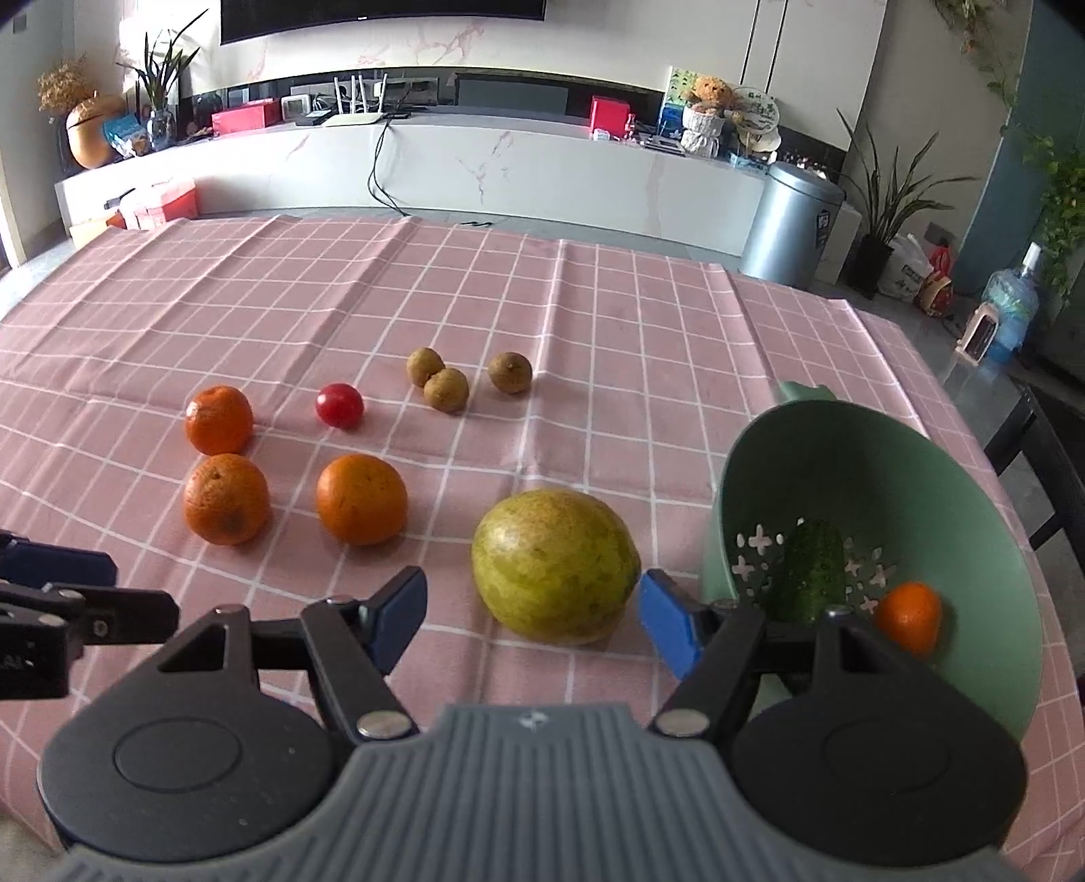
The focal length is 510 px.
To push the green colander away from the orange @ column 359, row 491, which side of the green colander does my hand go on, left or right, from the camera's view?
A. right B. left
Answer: B
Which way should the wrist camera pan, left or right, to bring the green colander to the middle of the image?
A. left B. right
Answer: B
